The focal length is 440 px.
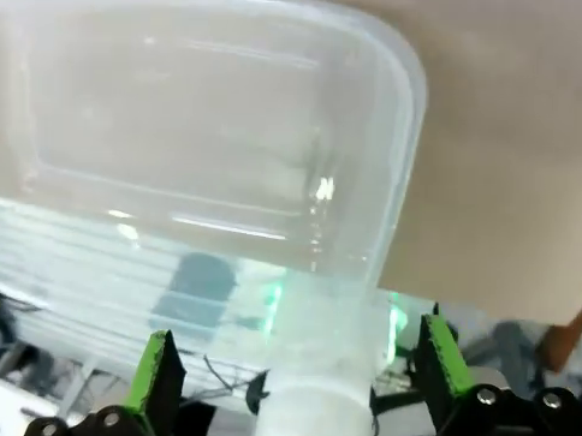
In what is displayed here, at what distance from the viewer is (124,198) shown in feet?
1.097

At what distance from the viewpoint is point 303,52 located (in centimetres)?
25.1

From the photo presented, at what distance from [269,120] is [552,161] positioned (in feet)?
0.629

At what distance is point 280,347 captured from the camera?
1.402ft

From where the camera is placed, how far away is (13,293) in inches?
26.44

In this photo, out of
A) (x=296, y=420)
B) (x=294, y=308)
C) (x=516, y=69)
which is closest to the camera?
(x=516, y=69)

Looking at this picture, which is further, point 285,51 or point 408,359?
point 408,359

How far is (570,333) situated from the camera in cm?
139.4

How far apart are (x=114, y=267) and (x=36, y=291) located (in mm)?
207

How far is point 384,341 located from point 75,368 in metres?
0.643

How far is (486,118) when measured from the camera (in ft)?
0.823

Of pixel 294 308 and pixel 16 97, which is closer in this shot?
pixel 16 97

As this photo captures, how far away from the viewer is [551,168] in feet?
0.847

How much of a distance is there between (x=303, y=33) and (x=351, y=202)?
0.391 ft

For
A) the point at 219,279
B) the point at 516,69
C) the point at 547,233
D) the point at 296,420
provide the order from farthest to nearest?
the point at 219,279, the point at 296,420, the point at 547,233, the point at 516,69

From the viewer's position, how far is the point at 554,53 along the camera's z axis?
0.720ft

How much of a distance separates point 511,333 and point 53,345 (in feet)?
4.940

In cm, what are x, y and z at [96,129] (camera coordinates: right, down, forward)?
(-14.7, -6.8, 30.4)

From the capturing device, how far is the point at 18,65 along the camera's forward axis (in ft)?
0.933

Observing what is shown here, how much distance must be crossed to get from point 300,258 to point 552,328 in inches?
62.46

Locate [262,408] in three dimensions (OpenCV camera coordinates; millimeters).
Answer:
(-26, 176, 377)

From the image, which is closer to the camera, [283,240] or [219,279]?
[283,240]

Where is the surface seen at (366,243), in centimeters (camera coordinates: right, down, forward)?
(5.5, 1.8, 31.7)
